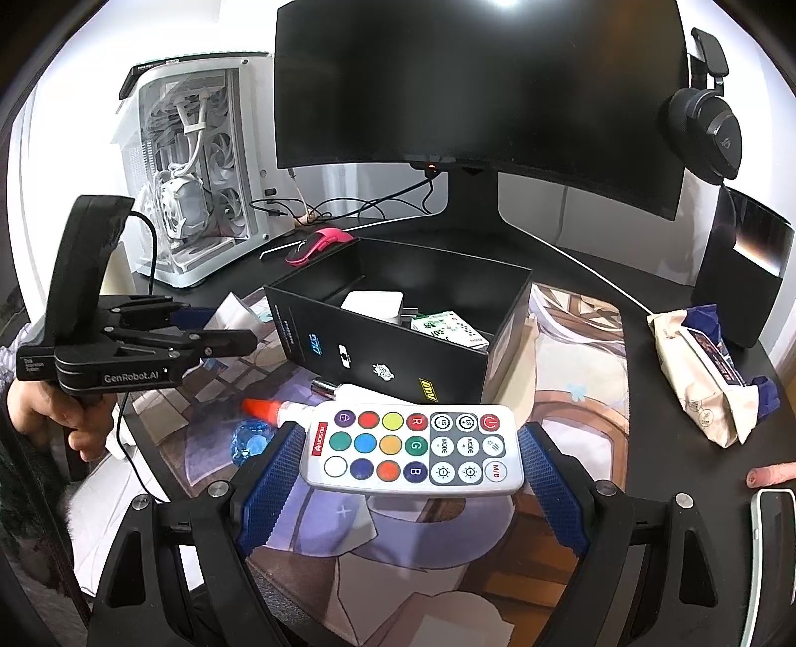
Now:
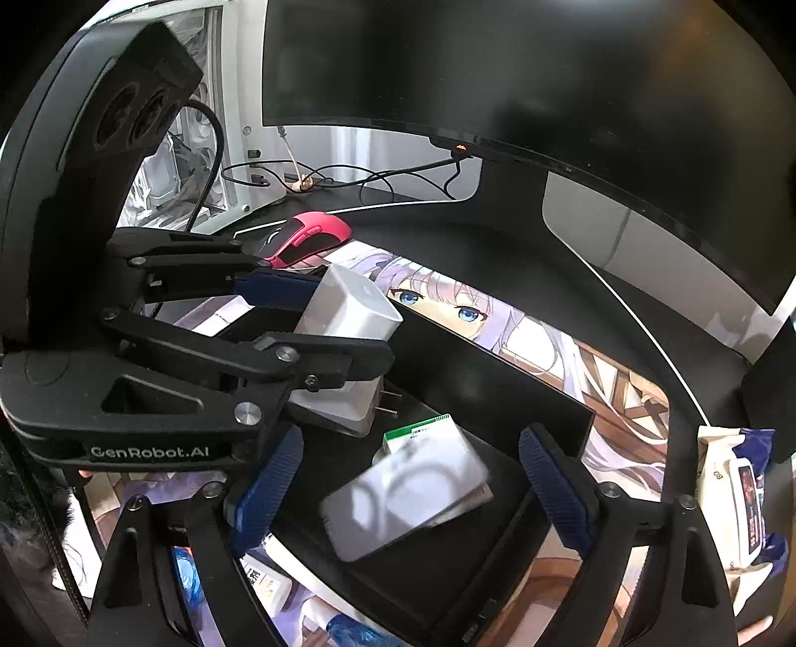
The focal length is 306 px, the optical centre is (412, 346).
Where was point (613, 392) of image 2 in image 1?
[569, 305]
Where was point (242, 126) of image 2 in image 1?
[259, 169]
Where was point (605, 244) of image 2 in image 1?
[552, 227]
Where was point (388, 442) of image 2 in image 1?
[415, 322]
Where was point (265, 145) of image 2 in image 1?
[278, 185]
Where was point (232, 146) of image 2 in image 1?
[252, 185]
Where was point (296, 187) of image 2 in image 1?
[304, 220]
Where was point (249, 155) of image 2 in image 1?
[266, 193]
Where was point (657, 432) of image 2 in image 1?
[612, 325]
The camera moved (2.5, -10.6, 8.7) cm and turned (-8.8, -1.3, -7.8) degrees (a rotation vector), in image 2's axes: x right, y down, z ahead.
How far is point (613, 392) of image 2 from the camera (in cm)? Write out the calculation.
In image 1: (569, 305)
Lens distortion: too large to triangulate
Depth by eye ~ 21.2 cm
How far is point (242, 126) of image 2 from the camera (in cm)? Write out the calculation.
In image 1: (259, 169)
Lens distortion: too large to triangulate
Depth by eye ~ 30.6 cm
